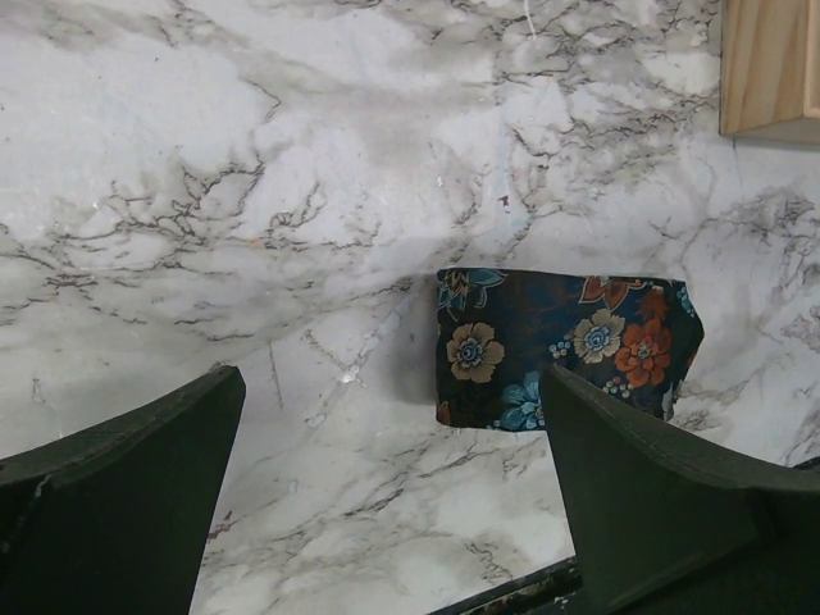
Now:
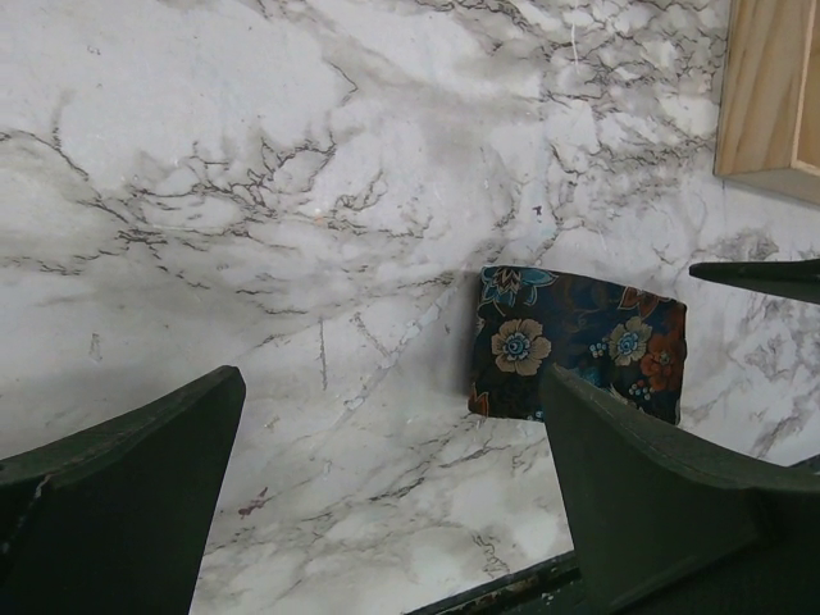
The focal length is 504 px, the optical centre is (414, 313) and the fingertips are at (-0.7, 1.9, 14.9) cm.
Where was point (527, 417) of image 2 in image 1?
[486, 426]
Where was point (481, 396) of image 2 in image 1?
[443, 406]
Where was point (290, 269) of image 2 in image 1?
[229, 295]
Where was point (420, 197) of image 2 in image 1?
[365, 205]
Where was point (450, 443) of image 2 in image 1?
[428, 452]
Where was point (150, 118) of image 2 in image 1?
[63, 164]
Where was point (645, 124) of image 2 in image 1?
[626, 91]
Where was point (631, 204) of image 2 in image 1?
[618, 180]
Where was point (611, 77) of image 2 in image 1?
[579, 46]
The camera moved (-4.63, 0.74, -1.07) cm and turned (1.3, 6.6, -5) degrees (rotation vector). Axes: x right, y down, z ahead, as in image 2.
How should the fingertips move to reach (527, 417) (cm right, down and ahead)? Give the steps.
Match in image 1: (486, 426)
Lens distortion: small
Corrected for the turn = (486, 426) rotated by (-1.3, -6.6, 5) degrees = (417, 440)
Parallax in x = 417 - 527 = -110 px
Pixels from centre = 417 - 414 = 3 px
Depth = (focal length * move right - pixels from centre * move ahead) / parallax = (504 * (-4.63) - 3 * (-1.07)) / (-110) = (-2333.52 - (-3.21)) / (-110) = -2330.31 / (-110) = 21.2 cm
Right of the camera = (x - centre x) * depth / focal length = (527 - 414) * 21.2 / 504 = 4.8 cm
Down from the camera = (y - centre y) * depth / focal length = (417 - 313) * 21.2 / 504 = 4.4 cm
From the fingertips = (right, down, depth) - fingertips = (4.8, 4.4, 21.2) - (-0.7, 1.9, 14.9) = (5.5, 2.5, 6.3) cm
If I closed now, would that point be between the fingertips? no
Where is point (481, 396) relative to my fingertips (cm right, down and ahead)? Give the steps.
Match in image 1: (443, 406)
Lens distortion: small
Corrected for the turn = (443, 406) rotated by (-1.3, -6.6, 5) degrees = (376, 418)
Parallax in x = 376 - 481 = -105 px
Pixels from centre = 376 - 414 = -38 px
Depth = (focal length * move right - pixels from centre * move ahead) / parallax = (504 * (-4.63) - (-38) * (-1.07)) / (-105) = (-2333.52 - 40.66) / (-105) = -2374.18 / (-105) = 22.6 cm
Right of the camera = (x - centre x) * depth / focal length = (481 - 414) * 22.6 / 504 = 3.0 cm
Down from the camera = (y - centre y) * depth / focal length = (396 - 313) * 22.6 / 504 = 3.7 cm
From the fingertips = (right, down, depth) - fingertips = (3.0, 3.7, 22.6) - (-0.7, 1.9, 14.9) = (3.7, 1.8, 7.7) cm
If I closed now, would that point be between the fingertips? no
